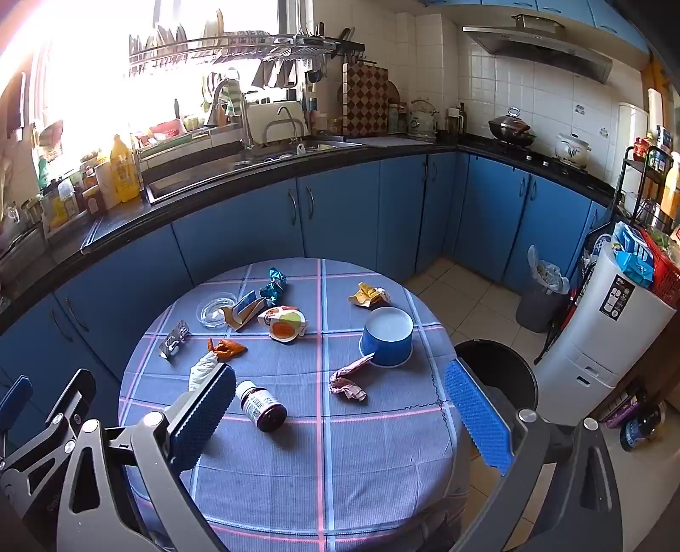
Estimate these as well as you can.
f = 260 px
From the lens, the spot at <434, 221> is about 1403 mm away.
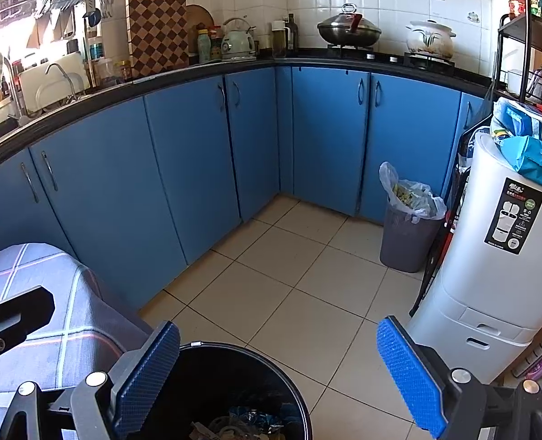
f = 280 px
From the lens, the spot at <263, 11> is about 1280 mm away.
